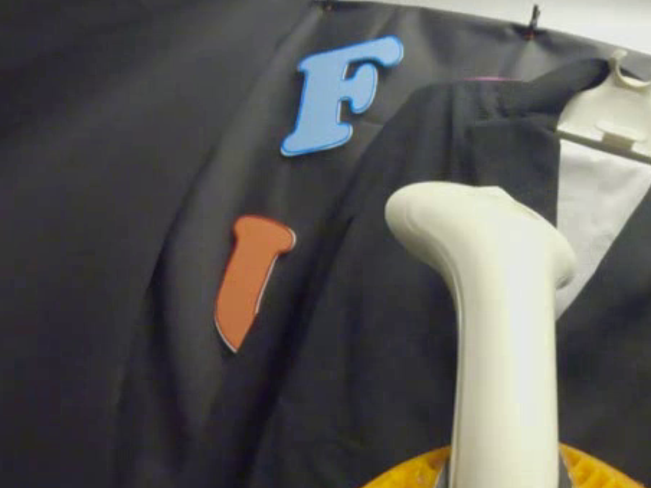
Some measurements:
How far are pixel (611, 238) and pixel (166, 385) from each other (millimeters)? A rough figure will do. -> 941 mm
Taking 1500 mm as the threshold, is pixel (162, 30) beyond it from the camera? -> no
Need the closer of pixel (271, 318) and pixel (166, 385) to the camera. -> pixel (271, 318)
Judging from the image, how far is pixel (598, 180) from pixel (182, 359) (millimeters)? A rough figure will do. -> 872 mm
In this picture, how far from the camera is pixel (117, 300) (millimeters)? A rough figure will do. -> 835 mm
